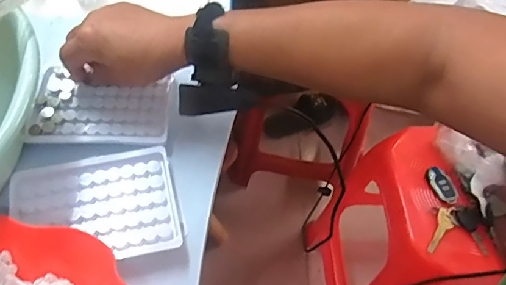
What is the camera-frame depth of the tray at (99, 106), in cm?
42.8
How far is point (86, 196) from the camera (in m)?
0.364
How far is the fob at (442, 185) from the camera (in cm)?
68.6
